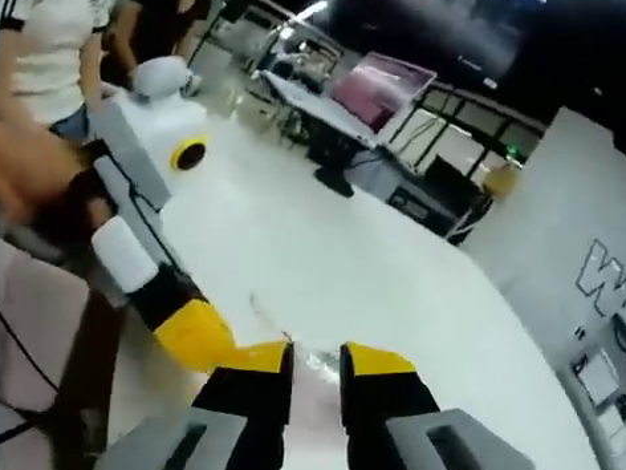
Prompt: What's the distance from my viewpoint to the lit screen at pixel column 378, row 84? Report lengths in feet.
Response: 2.3

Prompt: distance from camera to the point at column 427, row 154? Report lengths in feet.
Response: 13.8

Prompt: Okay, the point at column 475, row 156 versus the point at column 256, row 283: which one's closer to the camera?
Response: point at column 256, row 283

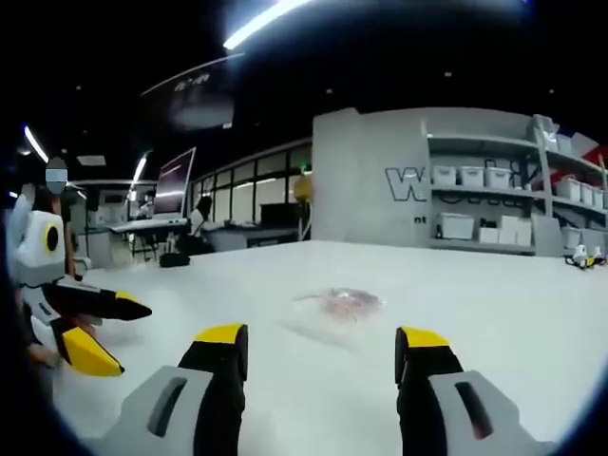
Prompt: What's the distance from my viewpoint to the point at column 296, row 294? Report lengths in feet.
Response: 1.1

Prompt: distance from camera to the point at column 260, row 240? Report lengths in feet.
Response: 8.1

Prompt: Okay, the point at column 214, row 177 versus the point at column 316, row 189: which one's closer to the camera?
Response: point at column 316, row 189

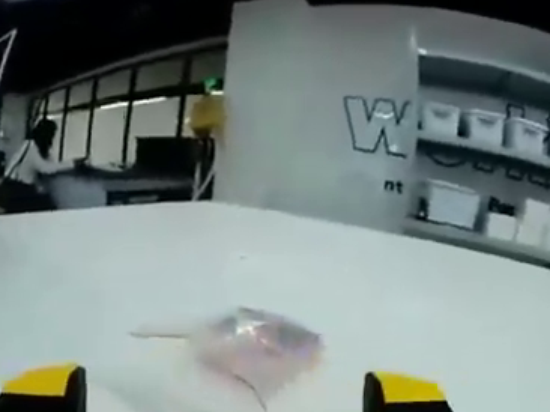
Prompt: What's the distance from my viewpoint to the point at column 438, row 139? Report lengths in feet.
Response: 6.2

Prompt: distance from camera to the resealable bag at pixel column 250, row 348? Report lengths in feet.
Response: 0.6

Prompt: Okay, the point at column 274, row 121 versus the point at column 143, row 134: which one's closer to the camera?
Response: point at column 274, row 121

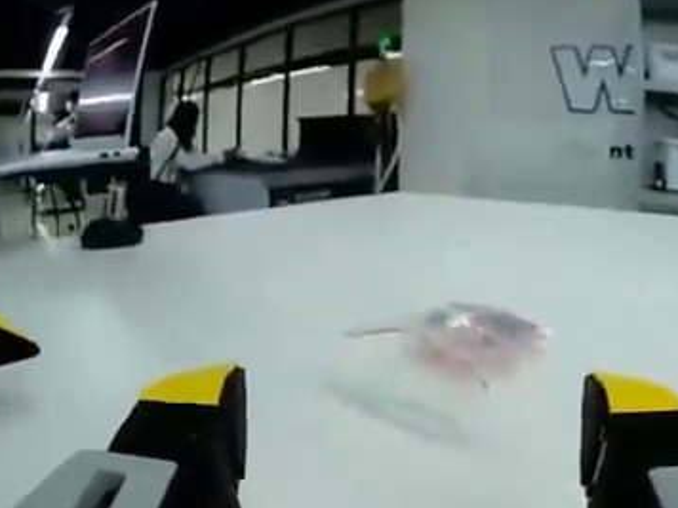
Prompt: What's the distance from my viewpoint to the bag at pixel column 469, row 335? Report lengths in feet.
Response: 0.8

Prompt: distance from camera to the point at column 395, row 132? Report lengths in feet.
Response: 8.9

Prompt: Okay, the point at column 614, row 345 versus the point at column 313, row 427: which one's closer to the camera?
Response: point at column 313, row 427

